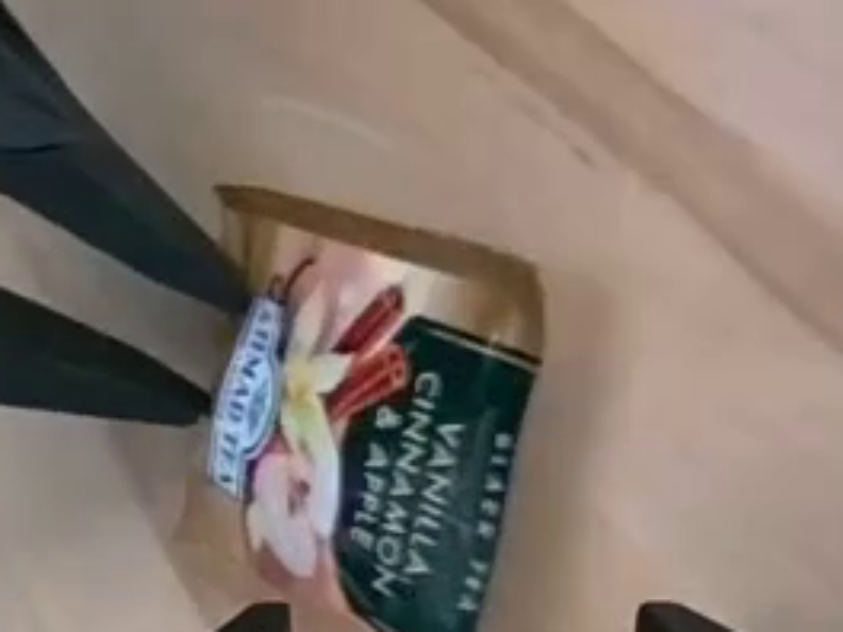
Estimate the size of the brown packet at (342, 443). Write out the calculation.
Actual size ~ 6.8 cm
Edges: (300, 631), (392, 223)
Size in pixels = sqrt((392 - 300)**2 + (631 - 223)**2) = 418 px
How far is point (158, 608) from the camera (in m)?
0.208
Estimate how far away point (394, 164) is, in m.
0.147
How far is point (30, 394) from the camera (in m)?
0.172
